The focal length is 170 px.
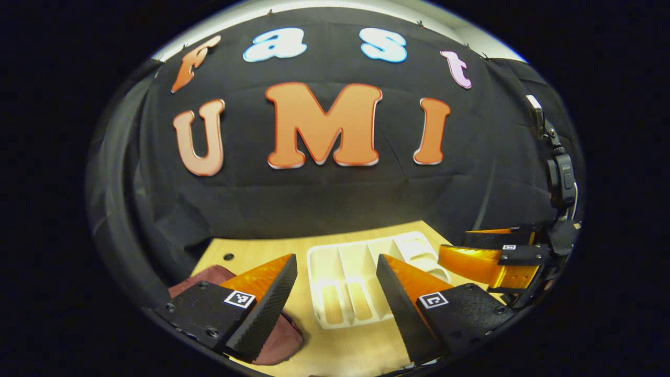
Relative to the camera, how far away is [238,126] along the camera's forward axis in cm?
44.5

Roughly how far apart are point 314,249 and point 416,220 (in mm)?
553

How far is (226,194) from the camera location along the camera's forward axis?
550 mm

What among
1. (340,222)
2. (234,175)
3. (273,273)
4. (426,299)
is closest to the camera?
(426,299)

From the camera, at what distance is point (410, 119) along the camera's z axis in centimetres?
50.3

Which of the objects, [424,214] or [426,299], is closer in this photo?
[426,299]

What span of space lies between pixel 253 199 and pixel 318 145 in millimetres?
327

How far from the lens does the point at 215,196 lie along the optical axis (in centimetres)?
55.1

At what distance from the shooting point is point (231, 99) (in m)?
0.40

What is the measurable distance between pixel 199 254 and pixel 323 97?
3.081 feet

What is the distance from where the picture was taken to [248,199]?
0.57 meters

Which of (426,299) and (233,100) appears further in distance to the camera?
(233,100)

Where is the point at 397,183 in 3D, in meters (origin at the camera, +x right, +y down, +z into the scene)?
(0.245, -0.036, 0.624)

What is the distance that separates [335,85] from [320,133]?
189 mm

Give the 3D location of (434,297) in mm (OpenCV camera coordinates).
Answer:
(56, 67, 63)

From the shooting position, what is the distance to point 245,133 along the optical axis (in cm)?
45.9

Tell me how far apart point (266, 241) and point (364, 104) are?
2.475 ft

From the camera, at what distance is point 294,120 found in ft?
1.49

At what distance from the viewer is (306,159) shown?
522mm

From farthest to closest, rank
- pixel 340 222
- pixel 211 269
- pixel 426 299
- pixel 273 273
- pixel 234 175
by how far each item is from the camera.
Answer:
pixel 340 222, pixel 234 175, pixel 211 269, pixel 273 273, pixel 426 299

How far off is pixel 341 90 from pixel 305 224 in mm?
584

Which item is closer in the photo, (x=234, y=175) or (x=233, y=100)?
(x=233, y=100)

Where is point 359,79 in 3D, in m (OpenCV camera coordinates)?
(0.081, -0.404, 0.421)
